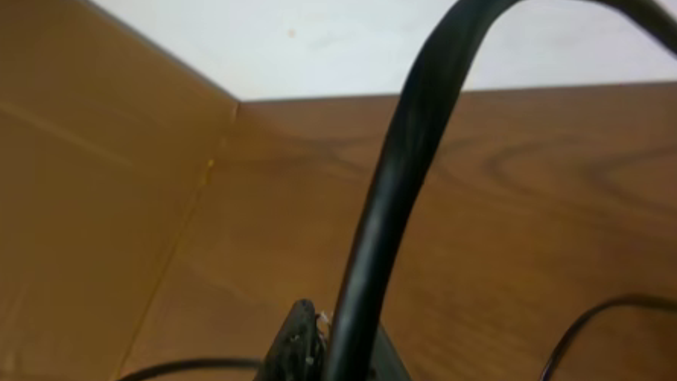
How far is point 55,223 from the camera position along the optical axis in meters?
0.823

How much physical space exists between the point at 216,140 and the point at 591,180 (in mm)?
723

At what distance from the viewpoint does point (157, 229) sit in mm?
951

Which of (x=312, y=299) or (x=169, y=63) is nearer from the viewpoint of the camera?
(x=312, y=299)

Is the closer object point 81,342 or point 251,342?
point 251,342

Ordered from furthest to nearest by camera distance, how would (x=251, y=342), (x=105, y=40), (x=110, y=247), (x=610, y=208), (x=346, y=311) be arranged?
(x=110, y=247), (x=105, y=40), (x=251, y=342), (x=610, y=208), (x=346, y=311)

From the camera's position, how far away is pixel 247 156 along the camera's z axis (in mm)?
932

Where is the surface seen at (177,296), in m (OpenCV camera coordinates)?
(-0.294, 0.192, 0.899)

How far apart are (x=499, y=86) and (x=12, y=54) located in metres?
0.728

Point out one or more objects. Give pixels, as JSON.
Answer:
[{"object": "black cable", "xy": [419, 153]}]

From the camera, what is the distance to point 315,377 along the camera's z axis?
71mm

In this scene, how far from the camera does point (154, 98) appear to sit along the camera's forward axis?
2.990ft

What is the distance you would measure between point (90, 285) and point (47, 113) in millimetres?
312

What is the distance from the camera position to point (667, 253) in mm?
441

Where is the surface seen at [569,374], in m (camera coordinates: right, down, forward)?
(0.206, 0.163, 0.453)

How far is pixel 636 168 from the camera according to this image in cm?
48.2

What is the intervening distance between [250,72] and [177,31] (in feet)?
0.461

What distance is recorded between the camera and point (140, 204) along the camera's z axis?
0.922 metres
